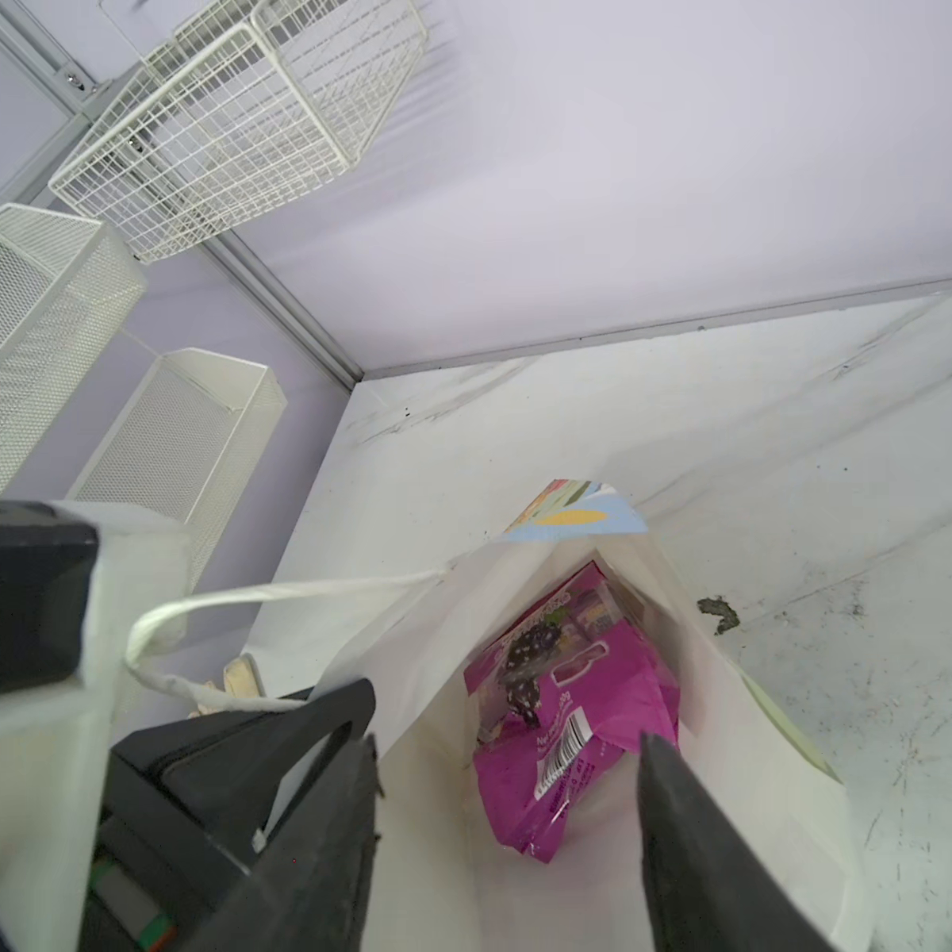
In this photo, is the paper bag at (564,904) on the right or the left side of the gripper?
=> right
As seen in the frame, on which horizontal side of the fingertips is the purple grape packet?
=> right
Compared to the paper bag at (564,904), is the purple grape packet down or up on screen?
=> up
